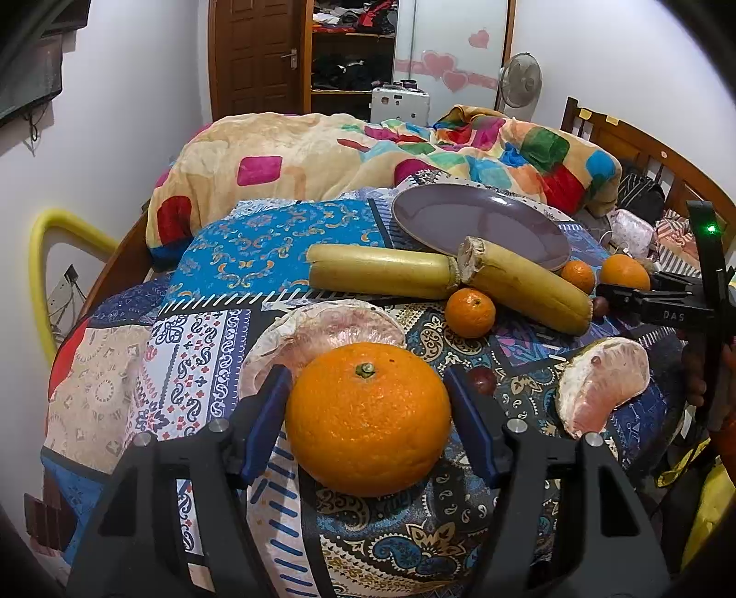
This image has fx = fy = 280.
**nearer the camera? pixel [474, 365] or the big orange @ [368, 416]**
The big orange @ [368, 416] sits closer.

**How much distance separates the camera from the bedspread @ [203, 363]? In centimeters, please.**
About 15.4 centimeters.

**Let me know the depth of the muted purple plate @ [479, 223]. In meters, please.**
About 0.289 meters.

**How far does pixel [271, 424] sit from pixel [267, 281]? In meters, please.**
Estimated: 0.154 meters.

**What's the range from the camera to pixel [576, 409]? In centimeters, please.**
About 12.0 centimeters from the camera.

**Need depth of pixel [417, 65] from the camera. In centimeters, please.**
149.1 centimeters, roughly.

